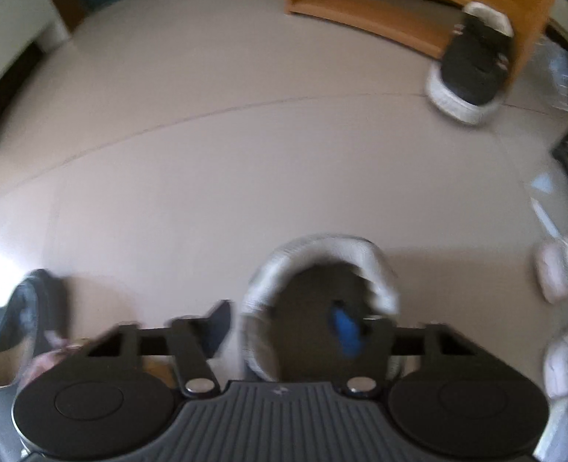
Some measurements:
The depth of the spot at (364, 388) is 0.058 metres.
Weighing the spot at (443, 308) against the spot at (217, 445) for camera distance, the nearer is the spot at (217, 445).
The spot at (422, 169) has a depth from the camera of 0.233 metres.
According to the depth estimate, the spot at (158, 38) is 0.388 metres from the camera.
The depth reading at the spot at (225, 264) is 0.203 metres.
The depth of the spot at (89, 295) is 0.194 metres.
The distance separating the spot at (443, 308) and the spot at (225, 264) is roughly 0.174 metres.
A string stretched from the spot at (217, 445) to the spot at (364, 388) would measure 0.038 metres.
